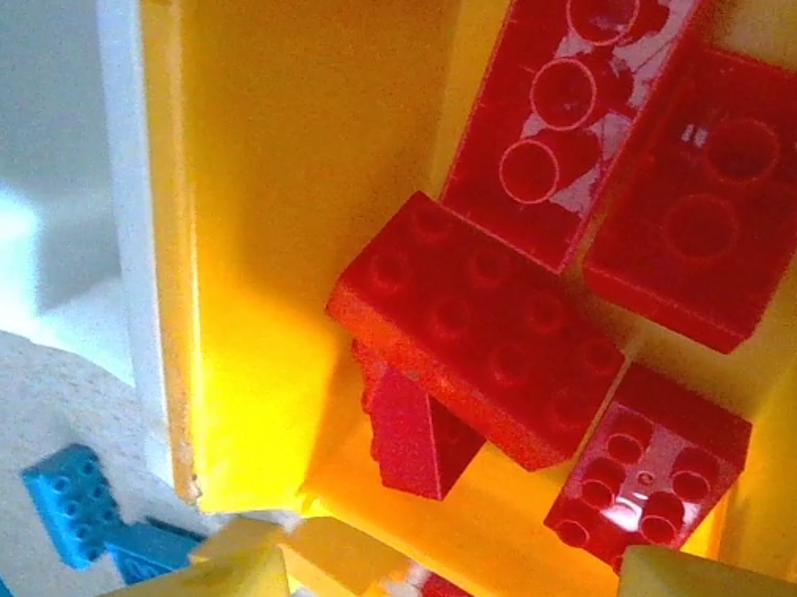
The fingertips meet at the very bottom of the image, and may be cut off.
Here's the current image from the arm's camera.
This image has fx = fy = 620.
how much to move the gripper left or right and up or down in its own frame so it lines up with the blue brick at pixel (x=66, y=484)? Left: 0.209 meters and down: 0.142 meters
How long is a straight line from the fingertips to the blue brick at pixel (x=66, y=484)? Roughly 0.320 meters
